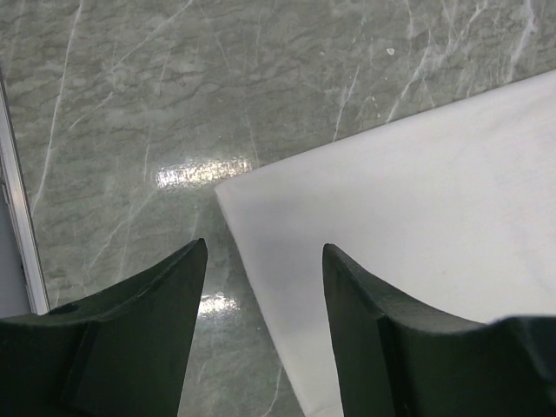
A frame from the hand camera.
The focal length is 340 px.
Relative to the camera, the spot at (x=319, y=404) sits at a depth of 312mm.
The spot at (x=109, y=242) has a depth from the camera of 281mm.
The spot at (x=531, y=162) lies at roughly 329mm from the camera.
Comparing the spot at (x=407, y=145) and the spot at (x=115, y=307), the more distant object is the spot at (x=407, y=145).
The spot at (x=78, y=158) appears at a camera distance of 275mm.
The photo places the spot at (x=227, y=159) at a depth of 291mm.
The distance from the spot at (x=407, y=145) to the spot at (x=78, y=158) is 284mm.
